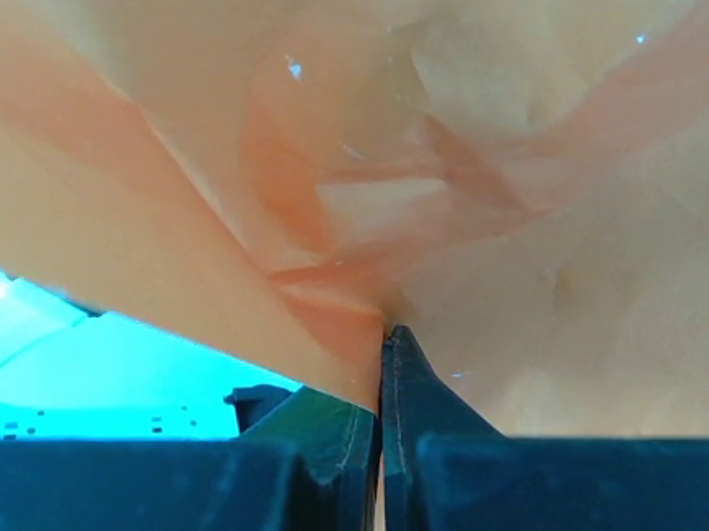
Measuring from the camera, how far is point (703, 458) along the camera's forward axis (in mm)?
33

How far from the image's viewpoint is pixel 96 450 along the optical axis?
0.115 ft

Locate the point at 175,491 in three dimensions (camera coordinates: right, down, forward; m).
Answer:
(-0.009, 0.011, 0.033)

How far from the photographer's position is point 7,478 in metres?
0.034

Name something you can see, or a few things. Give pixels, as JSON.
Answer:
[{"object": "paper", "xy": [520, 113]}]

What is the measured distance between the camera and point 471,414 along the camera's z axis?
0.291 feet

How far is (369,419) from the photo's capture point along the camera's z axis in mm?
91

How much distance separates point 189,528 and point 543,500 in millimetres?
18

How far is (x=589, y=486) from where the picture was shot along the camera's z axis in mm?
32

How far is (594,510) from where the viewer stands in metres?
0.031

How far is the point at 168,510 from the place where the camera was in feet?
0.106

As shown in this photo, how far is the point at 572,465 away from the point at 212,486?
1.9 centimetres

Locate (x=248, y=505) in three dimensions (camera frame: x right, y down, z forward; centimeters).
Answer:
(-0.5, 1.2, 3.3)
